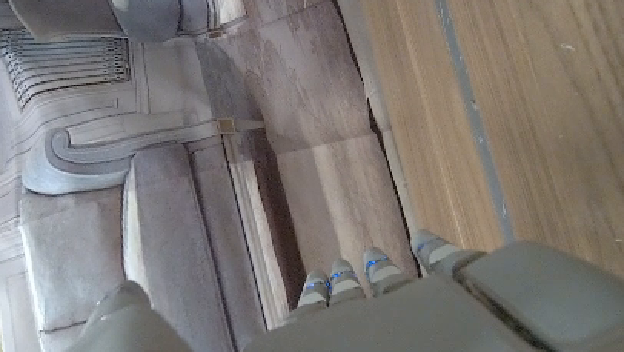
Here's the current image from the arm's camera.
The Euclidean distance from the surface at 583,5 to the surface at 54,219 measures 56 centimetres.
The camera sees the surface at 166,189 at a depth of 46 centimetres.
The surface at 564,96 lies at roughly 18 centimetres from the camera.
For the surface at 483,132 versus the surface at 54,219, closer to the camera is the surface at 483,132.
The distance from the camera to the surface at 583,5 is 16 centimetres.
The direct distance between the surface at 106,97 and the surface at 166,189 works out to 16 centimetres.
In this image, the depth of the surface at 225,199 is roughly 46 centimetres.
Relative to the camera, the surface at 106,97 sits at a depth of 49 centimetres.
